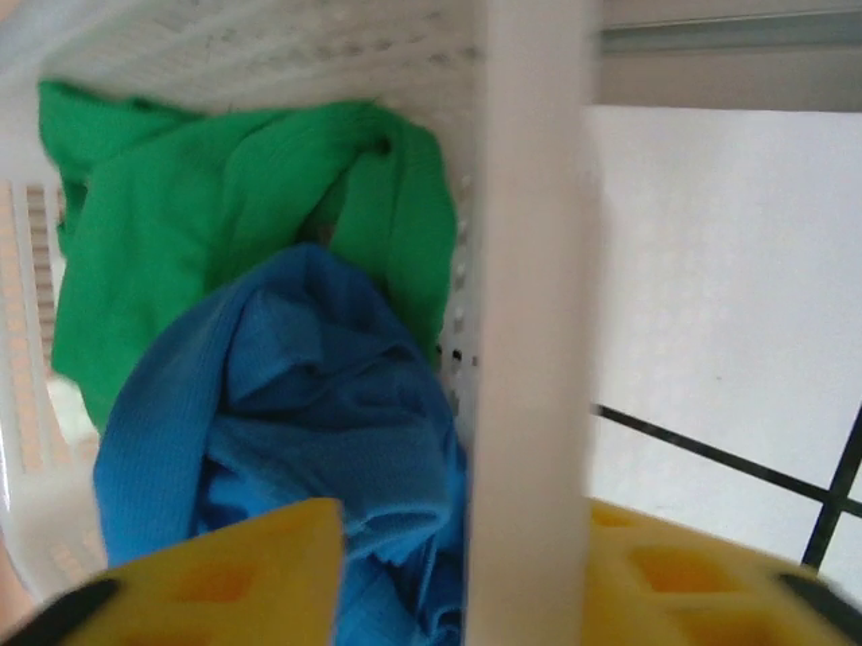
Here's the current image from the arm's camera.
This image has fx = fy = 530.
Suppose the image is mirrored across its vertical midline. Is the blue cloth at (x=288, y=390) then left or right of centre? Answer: right
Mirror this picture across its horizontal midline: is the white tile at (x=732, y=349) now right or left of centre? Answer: right
